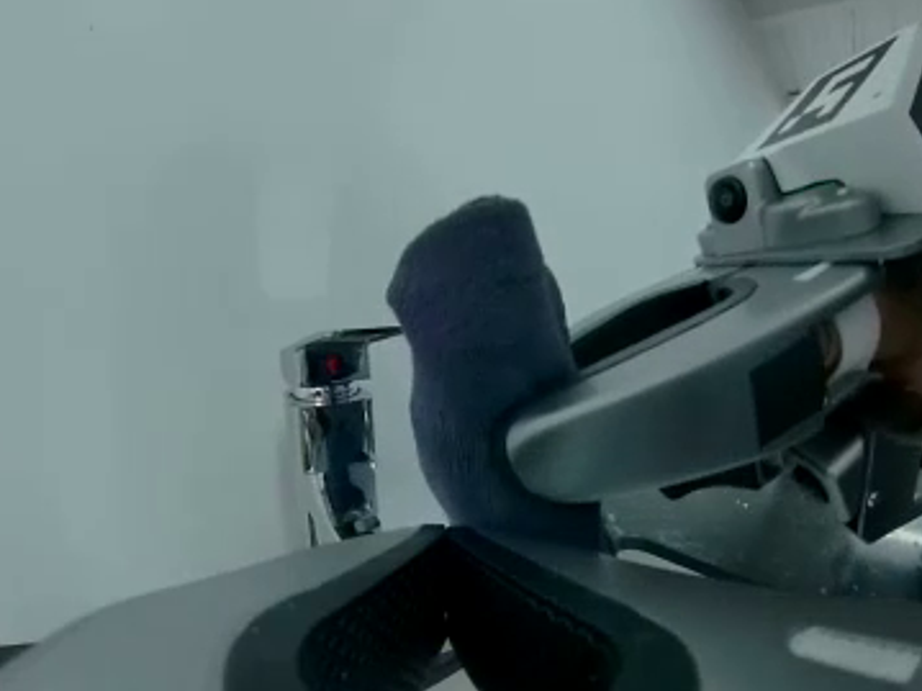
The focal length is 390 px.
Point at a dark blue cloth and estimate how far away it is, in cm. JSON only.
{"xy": [476, 306], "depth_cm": 8.7}
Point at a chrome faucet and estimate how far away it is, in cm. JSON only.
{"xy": [327, 371], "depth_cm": 18.3}
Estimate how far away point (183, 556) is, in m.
0.207
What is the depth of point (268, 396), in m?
0.241
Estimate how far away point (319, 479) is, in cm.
18.1
